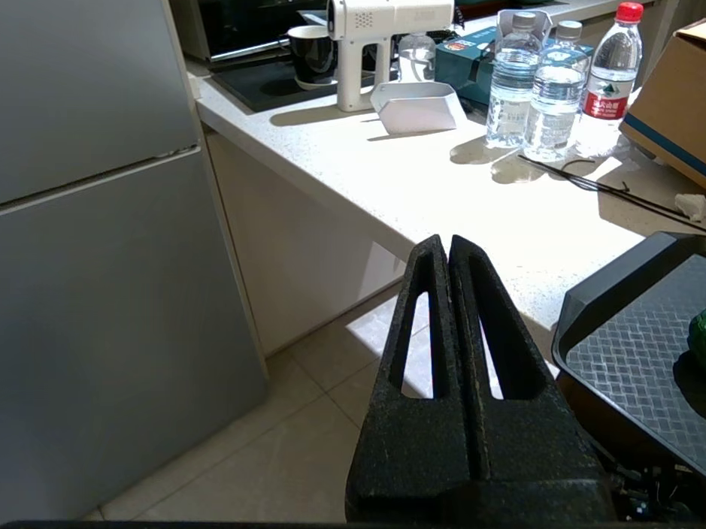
Depth estimate for the black textured plastic tray, please. No need to be exact.
17 in
Report the depth value at the spot at (191, 161). No need to be exact.
36 in
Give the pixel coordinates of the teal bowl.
The camera can't see the teal bowl from here.
From the spot at (296, 310), how far is the spot at (181, 472)? No need to be exact.
20 in
